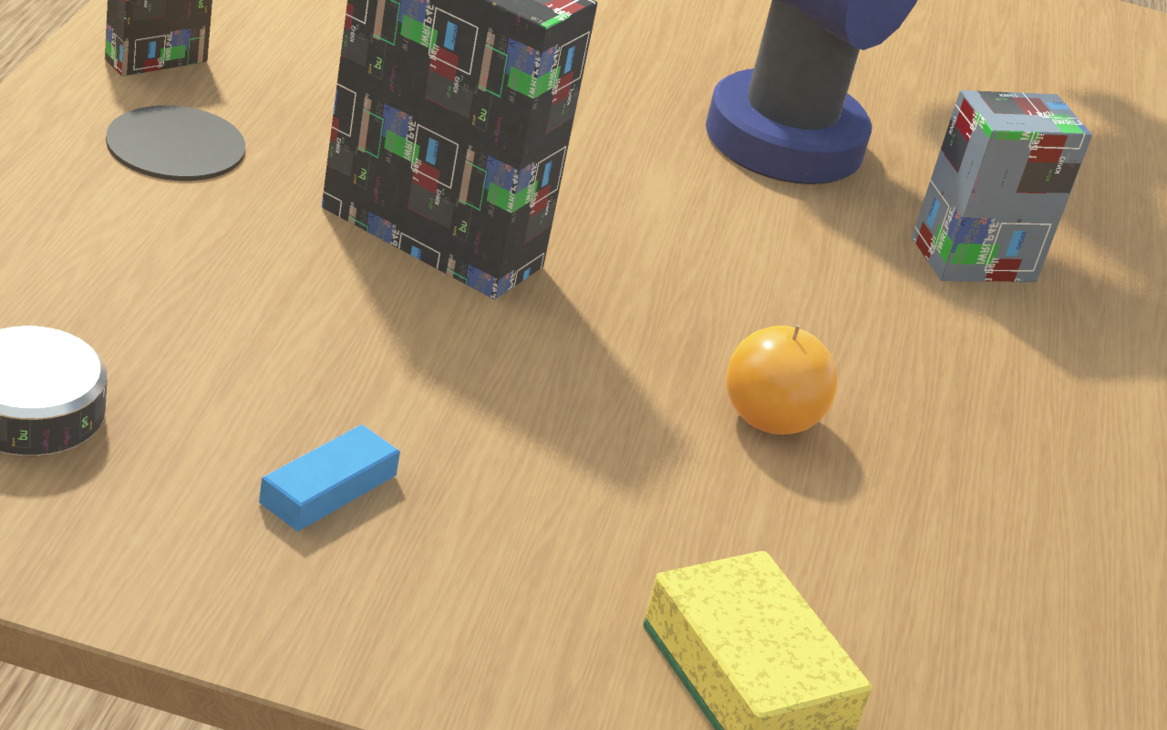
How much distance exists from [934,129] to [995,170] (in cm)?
25.5

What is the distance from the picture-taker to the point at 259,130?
1.46 m

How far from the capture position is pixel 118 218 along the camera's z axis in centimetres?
133.0

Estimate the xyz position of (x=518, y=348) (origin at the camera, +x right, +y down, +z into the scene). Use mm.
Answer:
(-42, -11, 1294)

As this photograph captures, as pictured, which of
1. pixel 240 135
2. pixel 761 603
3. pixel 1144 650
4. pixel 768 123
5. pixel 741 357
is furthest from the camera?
pixel 768 123

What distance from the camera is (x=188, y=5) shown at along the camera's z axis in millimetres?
1481

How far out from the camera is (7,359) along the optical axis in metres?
1.13

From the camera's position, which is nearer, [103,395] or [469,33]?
[103,395]

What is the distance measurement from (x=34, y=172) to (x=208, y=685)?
490 mm

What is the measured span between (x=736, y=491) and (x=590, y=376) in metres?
0.13

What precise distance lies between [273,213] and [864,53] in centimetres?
61.9

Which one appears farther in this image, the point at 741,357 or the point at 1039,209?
the point at 1039,209

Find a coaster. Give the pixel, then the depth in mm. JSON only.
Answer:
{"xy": [175, 142], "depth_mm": 1413}

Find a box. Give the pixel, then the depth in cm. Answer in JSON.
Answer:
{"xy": [457, 129], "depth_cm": 128.9}

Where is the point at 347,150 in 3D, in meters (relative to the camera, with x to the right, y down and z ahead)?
(-0.159, -0.145, 1.349)

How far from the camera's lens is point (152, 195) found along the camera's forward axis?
1.36 meters

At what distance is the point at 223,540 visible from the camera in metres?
1.10

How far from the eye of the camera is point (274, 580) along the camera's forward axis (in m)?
1.08

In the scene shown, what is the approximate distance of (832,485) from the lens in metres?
1.24
